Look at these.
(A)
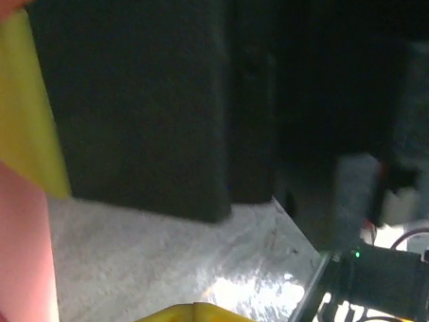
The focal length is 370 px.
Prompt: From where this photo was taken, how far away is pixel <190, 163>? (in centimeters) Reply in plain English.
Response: 7.2 cm or so.

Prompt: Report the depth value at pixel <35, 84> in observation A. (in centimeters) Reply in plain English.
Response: Its depth is about 6.2 cm.

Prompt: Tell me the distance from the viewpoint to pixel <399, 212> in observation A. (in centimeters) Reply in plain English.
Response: Estimated at 7.5 cm.

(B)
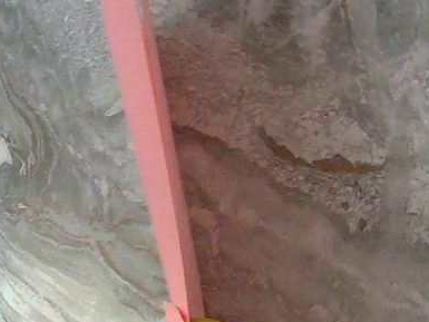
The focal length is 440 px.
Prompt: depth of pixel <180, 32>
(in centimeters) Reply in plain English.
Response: About 16.0 cm.

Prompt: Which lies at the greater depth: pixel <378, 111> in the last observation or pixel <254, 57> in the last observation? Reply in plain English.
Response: That's pixel <254, 57> in the last observation.

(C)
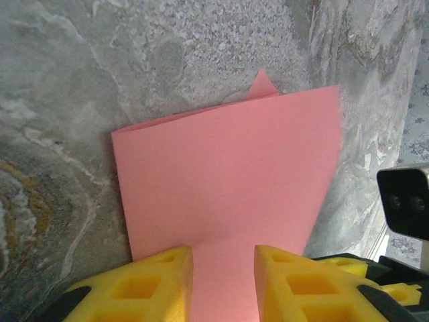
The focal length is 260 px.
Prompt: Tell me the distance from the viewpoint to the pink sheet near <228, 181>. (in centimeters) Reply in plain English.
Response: Maybe 10.4 cm.

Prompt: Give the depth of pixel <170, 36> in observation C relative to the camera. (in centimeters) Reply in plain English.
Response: About 7.4 cm.

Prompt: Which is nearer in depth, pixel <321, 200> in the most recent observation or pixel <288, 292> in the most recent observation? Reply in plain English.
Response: Should be pixel <288, 292> in the most recent observation.

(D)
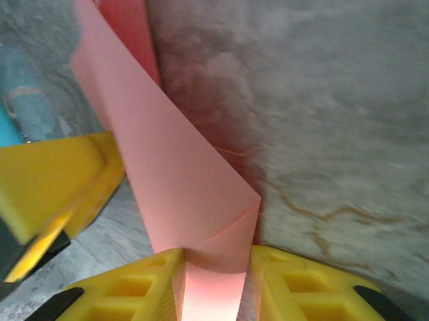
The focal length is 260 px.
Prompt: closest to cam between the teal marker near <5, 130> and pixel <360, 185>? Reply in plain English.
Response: Pixel <360, 185>.

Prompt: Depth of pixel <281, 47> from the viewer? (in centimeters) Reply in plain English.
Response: Its depth is about 6.2 cm.

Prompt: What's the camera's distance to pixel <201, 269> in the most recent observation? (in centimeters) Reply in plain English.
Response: The camera is 11.2 cm from pixel <201, 269> in the most recent observation.

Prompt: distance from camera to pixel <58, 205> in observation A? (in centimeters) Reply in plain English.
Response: Roughly 12.0 cm from the viewpoint.

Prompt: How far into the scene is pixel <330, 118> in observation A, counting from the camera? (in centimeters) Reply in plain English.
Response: 7.3 cm or so.

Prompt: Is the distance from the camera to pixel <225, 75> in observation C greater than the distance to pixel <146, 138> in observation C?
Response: Yes

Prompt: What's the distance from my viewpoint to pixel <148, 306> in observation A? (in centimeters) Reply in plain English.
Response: 15.8 cm.

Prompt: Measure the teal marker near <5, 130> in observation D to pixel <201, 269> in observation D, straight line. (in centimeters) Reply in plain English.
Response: Approximately 30.7 cm.

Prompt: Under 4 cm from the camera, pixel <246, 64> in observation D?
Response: No

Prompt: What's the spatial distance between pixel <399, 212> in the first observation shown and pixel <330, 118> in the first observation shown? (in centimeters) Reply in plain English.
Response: Looks like 2.3 cm.

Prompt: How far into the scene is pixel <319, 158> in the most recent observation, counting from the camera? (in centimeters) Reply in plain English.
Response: Maybe 6.6 cm.

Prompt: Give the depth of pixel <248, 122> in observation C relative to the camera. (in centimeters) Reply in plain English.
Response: It's roughly 10.8 cm from the lens.

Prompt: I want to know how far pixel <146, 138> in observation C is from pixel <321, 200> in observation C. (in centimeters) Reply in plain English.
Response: Roughly 16.7 cm in a straight line.

